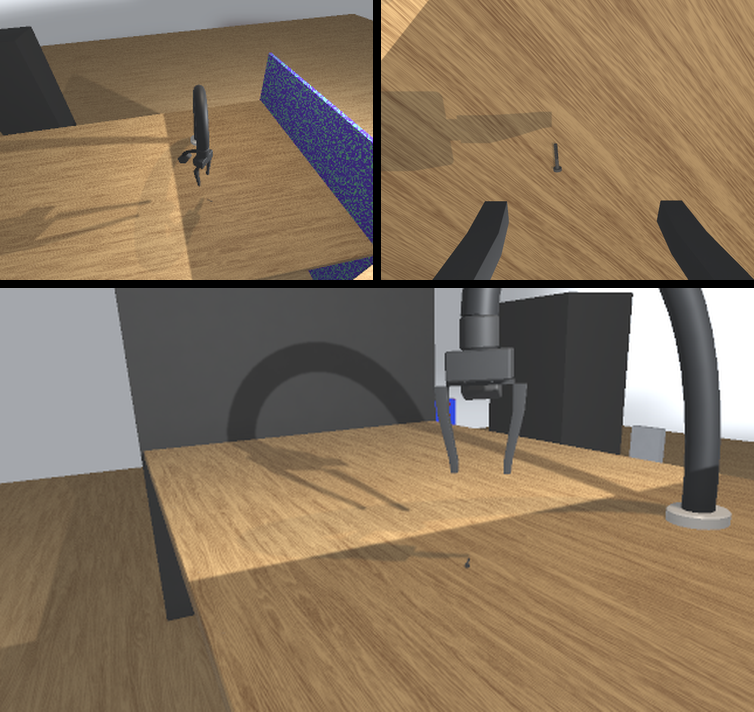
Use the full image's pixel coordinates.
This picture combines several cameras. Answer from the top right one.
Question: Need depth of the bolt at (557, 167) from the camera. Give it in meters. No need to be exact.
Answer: 0.24 m.

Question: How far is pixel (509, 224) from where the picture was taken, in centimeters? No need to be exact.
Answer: 27 cm.

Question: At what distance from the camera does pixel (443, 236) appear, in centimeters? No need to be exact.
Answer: 27 cm.

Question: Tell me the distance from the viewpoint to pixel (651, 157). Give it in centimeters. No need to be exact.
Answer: 25 cm.

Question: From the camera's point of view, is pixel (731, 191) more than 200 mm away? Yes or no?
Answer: Yes.

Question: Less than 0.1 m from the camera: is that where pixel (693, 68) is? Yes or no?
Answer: No.

